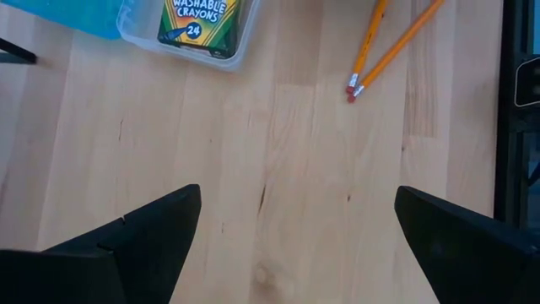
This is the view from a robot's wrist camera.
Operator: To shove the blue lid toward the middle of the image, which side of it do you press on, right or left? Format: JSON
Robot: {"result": "left"}
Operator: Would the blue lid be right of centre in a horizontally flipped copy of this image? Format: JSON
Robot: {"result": "yes"}
